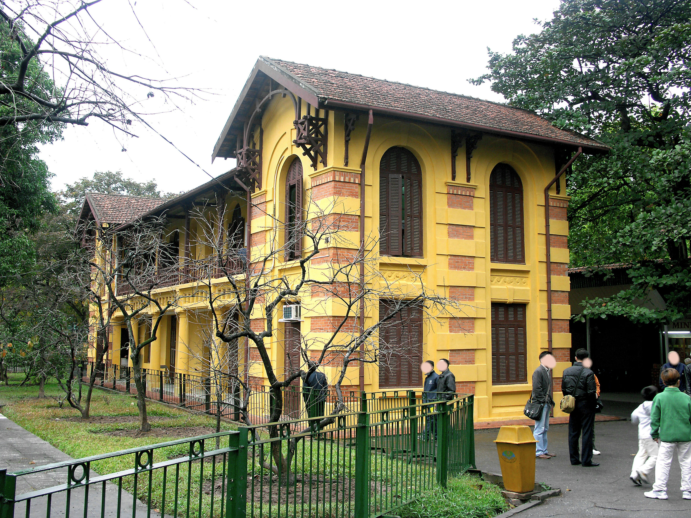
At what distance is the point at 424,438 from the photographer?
7.58 metres

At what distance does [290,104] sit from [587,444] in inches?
410

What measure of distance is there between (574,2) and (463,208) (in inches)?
361

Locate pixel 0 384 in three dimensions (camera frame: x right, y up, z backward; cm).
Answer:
(-1616, -586, -2887)

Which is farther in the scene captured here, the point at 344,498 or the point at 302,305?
the point at 302,305

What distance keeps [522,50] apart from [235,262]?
44.5ft

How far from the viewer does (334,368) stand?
13.4 meters

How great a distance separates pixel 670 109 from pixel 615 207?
328 cm

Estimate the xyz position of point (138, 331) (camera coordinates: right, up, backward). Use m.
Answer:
(-10.34, -3.63, -30.75)

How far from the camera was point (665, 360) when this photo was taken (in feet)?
67.9

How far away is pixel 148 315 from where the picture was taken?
21.8m

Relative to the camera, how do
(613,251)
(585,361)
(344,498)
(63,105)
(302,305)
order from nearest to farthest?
(63,105) < (344,498) < (585,361) < (302,305) < (613,251)

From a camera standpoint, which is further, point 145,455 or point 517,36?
point 517,36

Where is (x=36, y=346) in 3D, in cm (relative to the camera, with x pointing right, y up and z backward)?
(-1023, -288, -2039)

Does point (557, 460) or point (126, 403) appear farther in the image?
point (126, 403)

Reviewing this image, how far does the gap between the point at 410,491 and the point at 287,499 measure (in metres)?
2.18

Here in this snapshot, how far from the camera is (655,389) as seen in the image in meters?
8.72

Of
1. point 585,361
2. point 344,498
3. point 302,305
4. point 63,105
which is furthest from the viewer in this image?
point 302,305

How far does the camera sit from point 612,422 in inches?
622

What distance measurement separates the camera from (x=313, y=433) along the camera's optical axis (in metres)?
5.61

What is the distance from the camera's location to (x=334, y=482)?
7957 millimetres

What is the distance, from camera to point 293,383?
51.6ft

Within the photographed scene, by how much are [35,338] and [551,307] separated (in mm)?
16092
